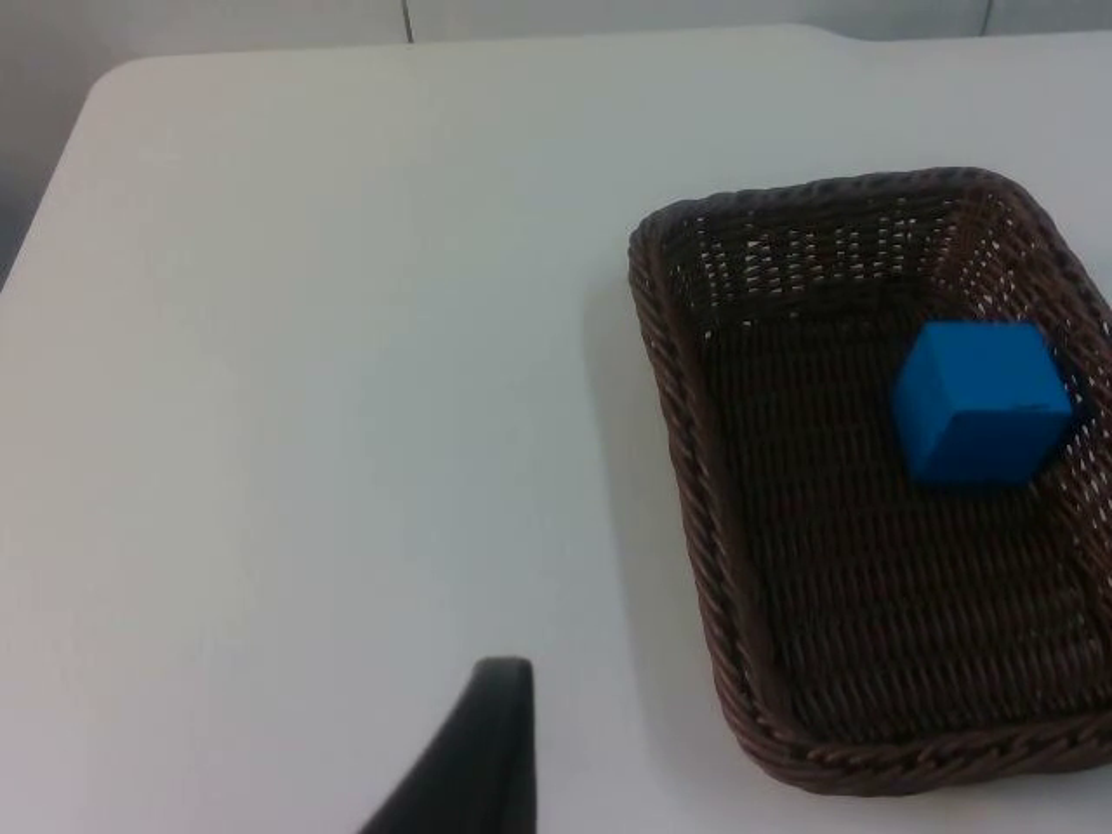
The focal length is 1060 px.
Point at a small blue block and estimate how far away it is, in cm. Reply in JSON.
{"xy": [982, 412], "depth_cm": 42.5}
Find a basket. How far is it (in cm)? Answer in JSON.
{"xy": [909, 638], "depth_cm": 42.2}
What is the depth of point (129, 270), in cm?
59.0
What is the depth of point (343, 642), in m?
0.44
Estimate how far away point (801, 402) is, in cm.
50.4
